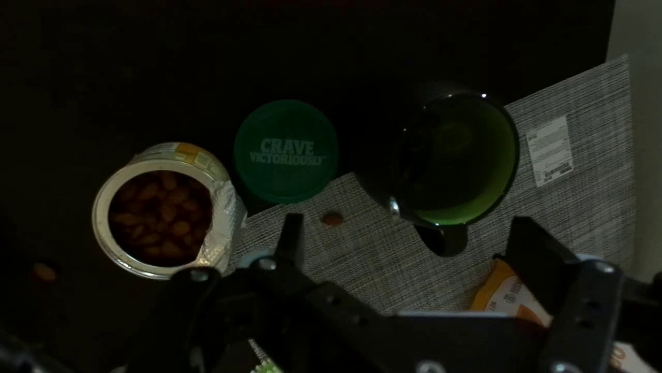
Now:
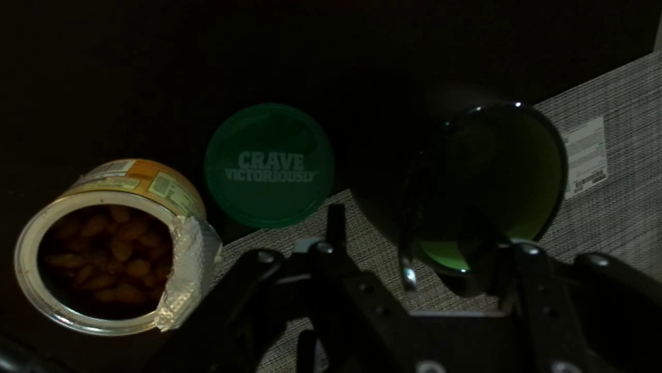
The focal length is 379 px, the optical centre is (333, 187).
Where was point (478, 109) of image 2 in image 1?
[448, 96]
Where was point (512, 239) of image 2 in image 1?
on the gripper
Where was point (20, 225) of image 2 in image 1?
[83, 195]
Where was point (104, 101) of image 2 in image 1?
[157, 95]
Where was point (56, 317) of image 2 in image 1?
[118, 261]
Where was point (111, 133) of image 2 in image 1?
[161, 121]
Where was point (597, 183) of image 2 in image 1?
[564, 173]
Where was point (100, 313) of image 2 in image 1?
[152, 261]
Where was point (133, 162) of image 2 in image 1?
[178, 144]
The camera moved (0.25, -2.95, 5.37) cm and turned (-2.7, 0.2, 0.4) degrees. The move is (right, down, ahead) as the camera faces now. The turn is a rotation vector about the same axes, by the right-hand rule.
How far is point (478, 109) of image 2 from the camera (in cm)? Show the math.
In image 1: (448, 96)
Lens distortion: small
With the camera's turn undone = (448, 96) rotated by (2.7, -0.2, -0.4) degrees = (447, 76)
Shift in y = 76 - 109 = -33 px
Pixels from centre = 76 - 187 = -111 px
Depth = (focal length * move down - pixels from centre * move ahead) / shift = (379 * (-2.95) - (-111) * 5.37) / (-33) = (-1118.05 - (-596.07)) / (-33) = -521.98 / (-33) = 15.8 cm
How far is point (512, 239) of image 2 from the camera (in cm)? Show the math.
In image 1: it moves with the camera, so can't triangulate
Depth: about 13.6 cm
